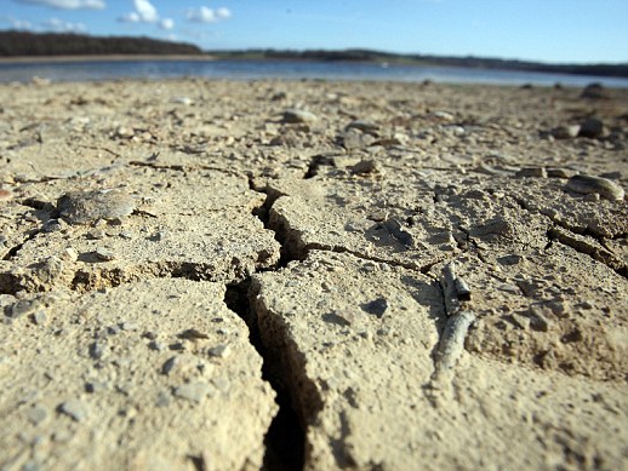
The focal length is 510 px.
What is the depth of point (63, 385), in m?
0.261
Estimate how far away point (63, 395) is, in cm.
25.6
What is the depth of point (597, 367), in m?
0.283
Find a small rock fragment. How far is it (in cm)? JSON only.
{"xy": [95, 206], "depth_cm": 42.9}
